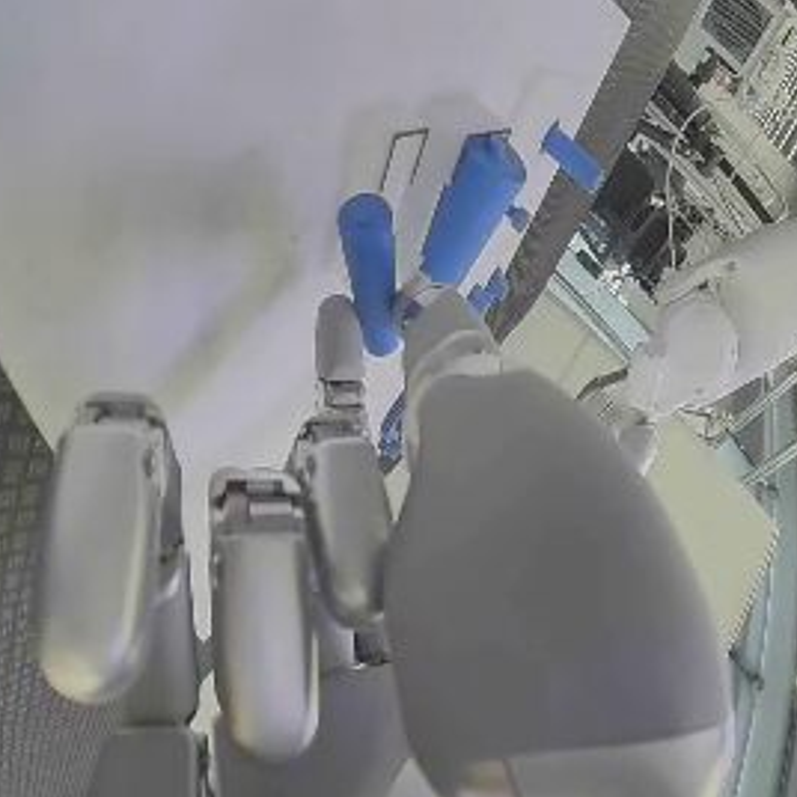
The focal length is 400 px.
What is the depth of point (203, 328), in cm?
11.6
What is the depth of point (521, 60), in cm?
16.0
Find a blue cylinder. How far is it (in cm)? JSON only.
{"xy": [489, 173], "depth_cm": 13.8}
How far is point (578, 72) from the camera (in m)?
0.214
